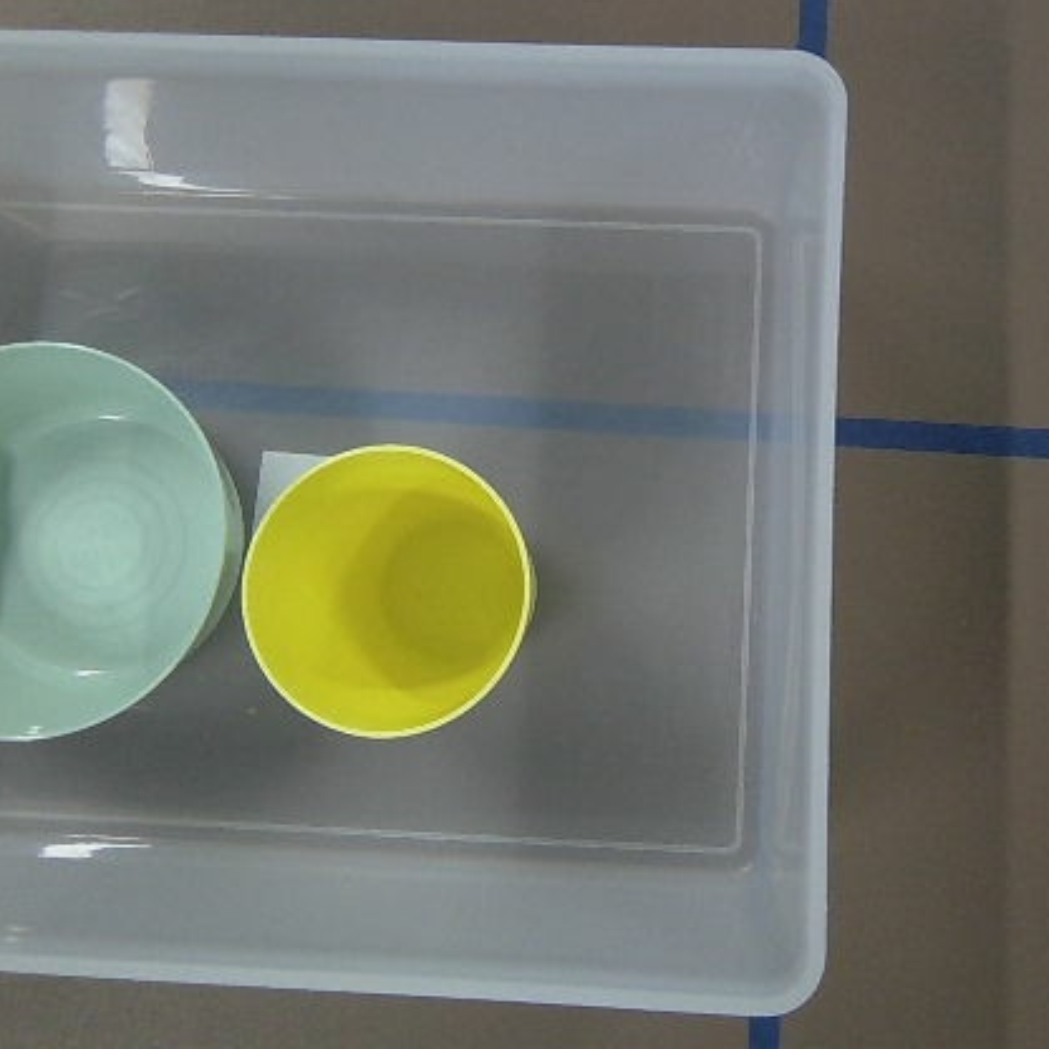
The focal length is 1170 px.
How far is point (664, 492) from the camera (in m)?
0.40
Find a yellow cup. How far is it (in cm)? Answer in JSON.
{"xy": [392, 571], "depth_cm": 39.1}
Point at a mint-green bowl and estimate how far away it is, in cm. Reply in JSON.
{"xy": [49, 520], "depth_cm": 39.8}
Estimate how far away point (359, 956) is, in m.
0.30
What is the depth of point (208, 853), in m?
0.39
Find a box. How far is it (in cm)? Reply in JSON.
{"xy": [543, 266], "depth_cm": 40.5}
